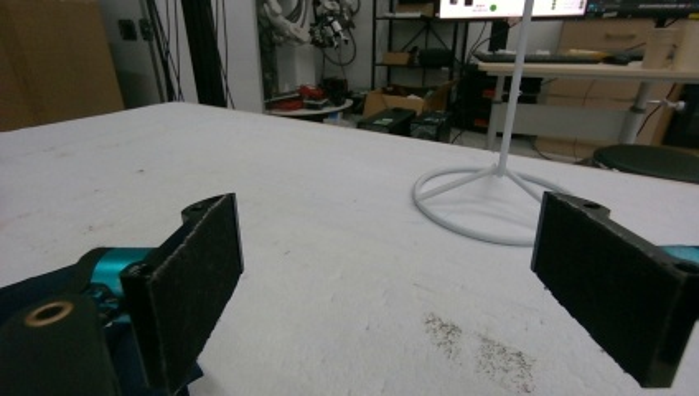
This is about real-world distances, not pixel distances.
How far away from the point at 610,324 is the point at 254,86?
2.70 m

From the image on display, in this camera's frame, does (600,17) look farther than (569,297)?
Yes

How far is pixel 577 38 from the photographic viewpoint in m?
2.05

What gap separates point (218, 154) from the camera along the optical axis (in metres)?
0.41

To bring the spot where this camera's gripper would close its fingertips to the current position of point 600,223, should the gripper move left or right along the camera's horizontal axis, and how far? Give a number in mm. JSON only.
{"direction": "right", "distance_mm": 45}

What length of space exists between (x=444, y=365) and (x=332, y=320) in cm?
5.7

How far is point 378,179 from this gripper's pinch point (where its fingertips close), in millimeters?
233

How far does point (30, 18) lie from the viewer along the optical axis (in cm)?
146.8

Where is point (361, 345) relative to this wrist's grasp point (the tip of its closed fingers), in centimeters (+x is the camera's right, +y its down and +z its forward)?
(-0.3, 6.2, 5.4)

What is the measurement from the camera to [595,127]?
5.441 ft

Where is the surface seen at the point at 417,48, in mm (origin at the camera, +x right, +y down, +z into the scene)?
(597, -1304, 3140)

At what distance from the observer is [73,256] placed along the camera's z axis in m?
0.23

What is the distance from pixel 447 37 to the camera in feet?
9.91

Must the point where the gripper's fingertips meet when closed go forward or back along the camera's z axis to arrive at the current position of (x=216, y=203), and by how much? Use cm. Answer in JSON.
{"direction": "back", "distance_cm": 2.4}

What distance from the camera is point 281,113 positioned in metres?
2.91

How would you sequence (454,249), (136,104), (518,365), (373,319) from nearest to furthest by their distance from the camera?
(518,365)
(373,319)
(454,249)
(136,104)

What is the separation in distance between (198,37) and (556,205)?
1.50 meters

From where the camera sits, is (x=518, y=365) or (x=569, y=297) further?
(x=518, y=365)

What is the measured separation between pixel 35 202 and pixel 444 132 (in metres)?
1.79

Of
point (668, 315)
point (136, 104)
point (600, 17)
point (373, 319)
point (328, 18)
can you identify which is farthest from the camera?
point (328, 18)

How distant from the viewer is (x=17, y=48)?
4.765ft

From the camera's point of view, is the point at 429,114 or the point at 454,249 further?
the point at 429,114

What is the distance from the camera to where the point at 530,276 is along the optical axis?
0.692 ft

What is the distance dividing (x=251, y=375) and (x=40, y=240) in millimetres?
201

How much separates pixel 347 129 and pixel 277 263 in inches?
12.18

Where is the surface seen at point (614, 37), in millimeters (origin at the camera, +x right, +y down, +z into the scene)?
(1462, -885, 1966)

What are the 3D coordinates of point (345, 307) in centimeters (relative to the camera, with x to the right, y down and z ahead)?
(-0.2, 5.8, 18.8)
